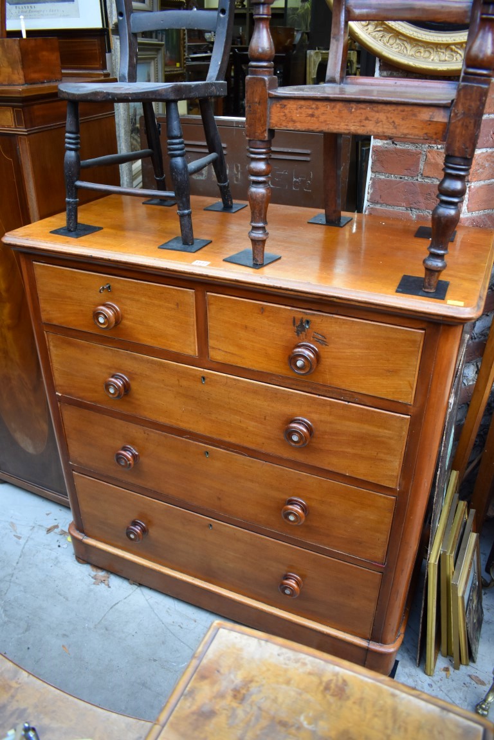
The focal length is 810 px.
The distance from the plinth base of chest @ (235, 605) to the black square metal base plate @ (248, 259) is 1.00 m.
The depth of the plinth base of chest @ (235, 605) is 2.26 m.
